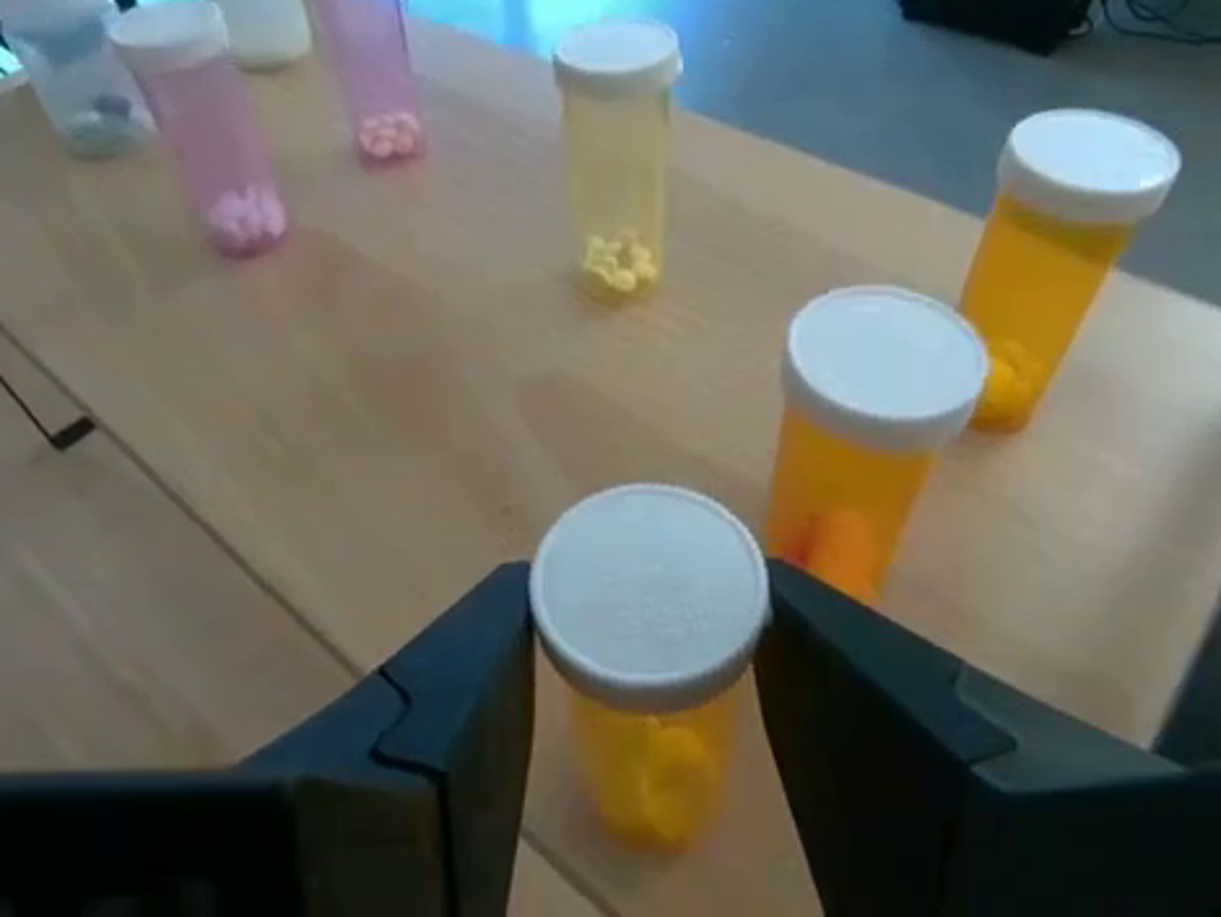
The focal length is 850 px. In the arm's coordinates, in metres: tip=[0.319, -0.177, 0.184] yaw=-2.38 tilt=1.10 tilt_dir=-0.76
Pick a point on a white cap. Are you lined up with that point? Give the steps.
White cap: at (565, 619)
Going straight down, the gripper lands at: (655, 595)
Gap right in the image: about -0.010 m
Gap up in the image: about -0.014 m
Image right, in the arm's axes = (cos(yaw), sin(yaw)) = (cos(-2.38), sin(-2.38)) = (-0.724, -0.690)
Image up, in the arm's axes = (-sin(yaw), cos(yaw)) = (0.690, -0.724)
Move = gap right * image right + gap up * image up = -0.010 * (-0.724, -0.690) + (-0.014) * (0.690, -0.724) = (-0.002, 0.017) m
Target = tip + move = (0.319, -0.177) + (-0.002, 0.017) = (0.317, -0.160) m
Distance to move = sqrt((-0.002)^2 + 0.017^2) = 0.017 m
Lined up (within 0.02 m)? 0.017 < 0.02, so yes
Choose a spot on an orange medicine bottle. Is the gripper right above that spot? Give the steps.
Orange medicine bottle: at (648, 645)
Going straight down, the gripper lands at: (655, 595)
Gap right in the image: about -0.002 m
Gap up in the image: about -0.017 m
Image right, in the arm's axes = (cos(yaw), sin(yaw)) = (cos(-2.38), sin(-2.38)) = (-0.724, -0.690)
Image up, in the arm's axes = (-sin(yaw), cos(yaw)) = (0.690, -0.724)
Move = gap right * image right + gap up * image up = -0.002 * (-0.724, -0.690) + (-0.017) * (0.690, -0.724) = (-0.010, 0.014) m
Target = tip + move = (0.319, -0.177) + (-0.010, 0.014) = (0.309, -0.163) m
Distance to move = sqrt((-0.010)^2 + 0.014^2) = 0.017 m
Lined up (within 0.02 m)? 0.017 < 0.02, so yes
